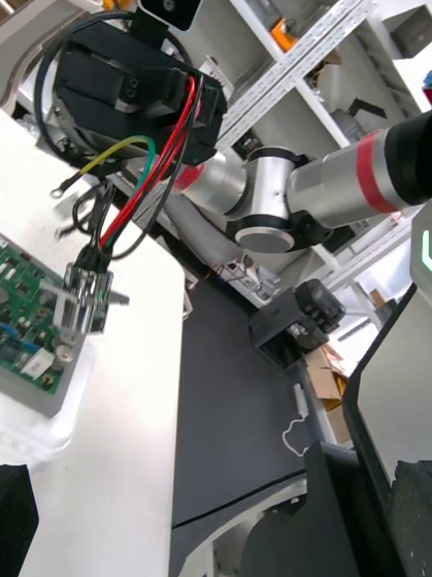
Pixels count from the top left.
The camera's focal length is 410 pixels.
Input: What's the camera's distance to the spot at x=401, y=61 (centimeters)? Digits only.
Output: 244.5
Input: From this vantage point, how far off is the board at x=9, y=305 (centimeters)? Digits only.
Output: 36.6
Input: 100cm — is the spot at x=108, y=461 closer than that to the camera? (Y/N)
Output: Y
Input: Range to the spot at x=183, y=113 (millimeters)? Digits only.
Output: 282
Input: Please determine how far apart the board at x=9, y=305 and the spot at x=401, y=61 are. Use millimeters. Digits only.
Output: 2833
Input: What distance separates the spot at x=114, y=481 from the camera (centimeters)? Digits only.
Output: 52.2
